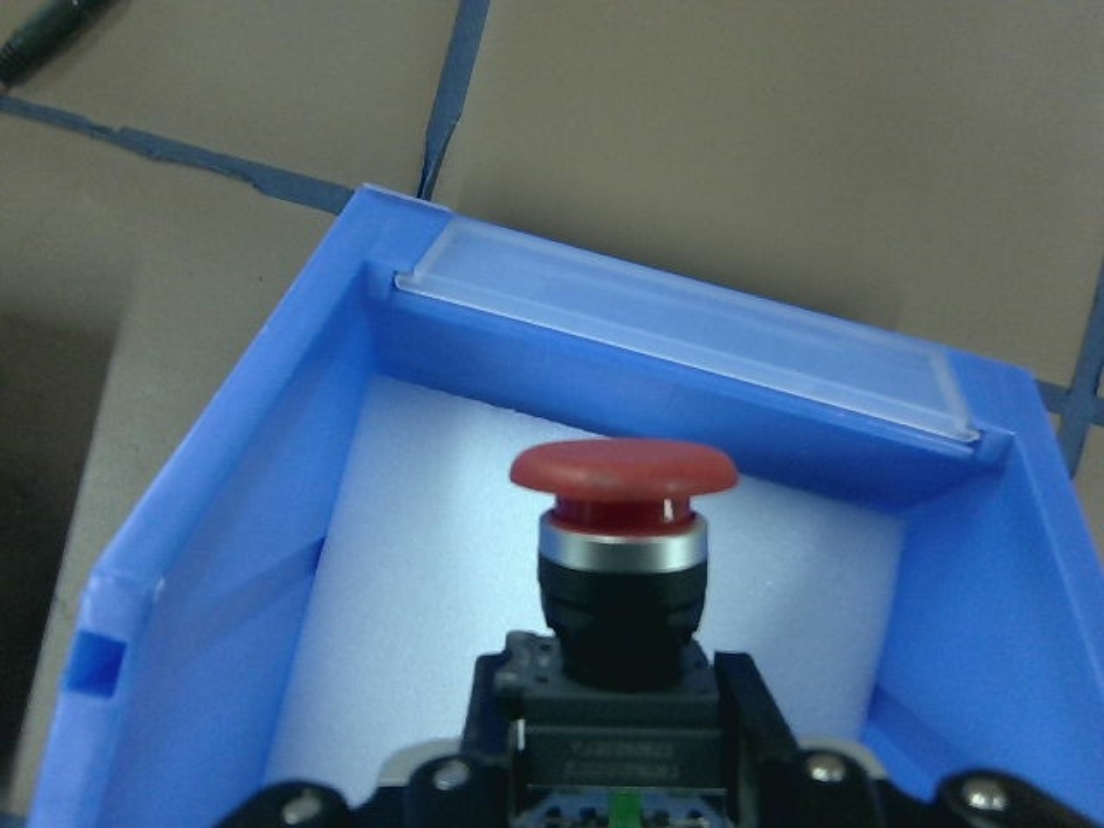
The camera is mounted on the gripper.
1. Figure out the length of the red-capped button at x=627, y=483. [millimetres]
Looks like 37 millimetres.
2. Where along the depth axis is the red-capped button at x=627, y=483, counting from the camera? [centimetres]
Somewhere near 13.6 centimetres.
